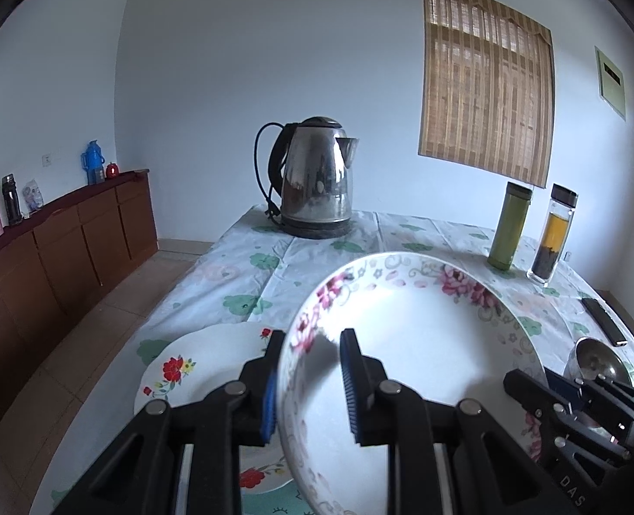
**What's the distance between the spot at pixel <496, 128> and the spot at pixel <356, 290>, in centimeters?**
206.0 cm.

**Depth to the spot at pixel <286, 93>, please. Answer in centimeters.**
152.3 cm.

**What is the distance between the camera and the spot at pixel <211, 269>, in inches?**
16.2 in.

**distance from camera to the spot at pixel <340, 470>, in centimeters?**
8.7 cm.

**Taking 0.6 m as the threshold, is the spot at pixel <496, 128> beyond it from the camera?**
Yes.

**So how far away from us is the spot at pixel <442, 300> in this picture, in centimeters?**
16.5 cm.

